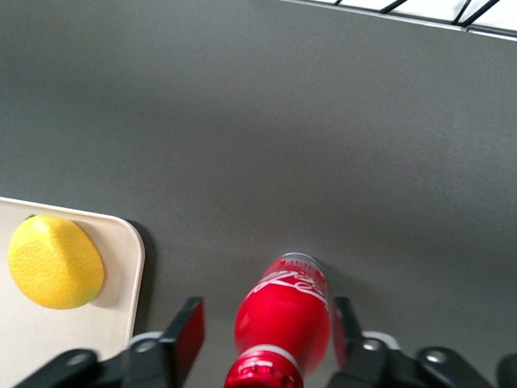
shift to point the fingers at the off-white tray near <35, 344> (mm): left: 217 and down: 100
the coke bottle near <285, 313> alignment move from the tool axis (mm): right: 10 and down: 1
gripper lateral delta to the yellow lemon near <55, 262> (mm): left: 166
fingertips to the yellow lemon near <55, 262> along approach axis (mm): 100
